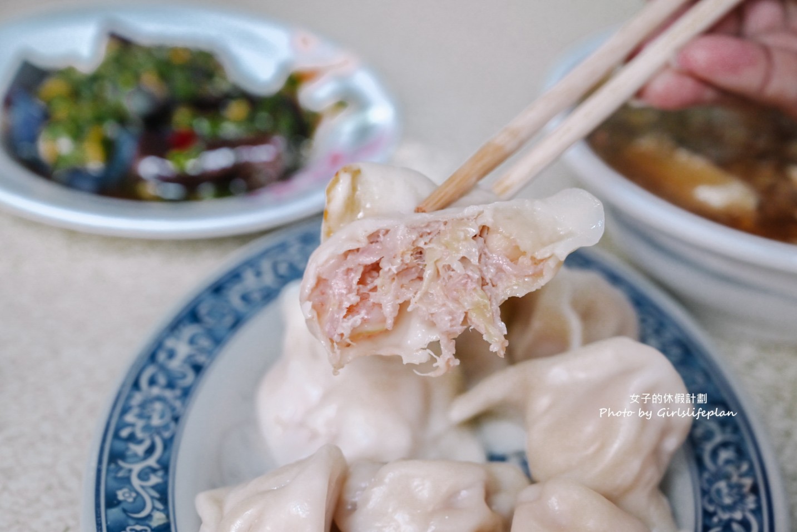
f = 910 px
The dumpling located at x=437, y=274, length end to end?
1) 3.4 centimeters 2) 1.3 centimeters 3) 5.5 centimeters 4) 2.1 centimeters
3
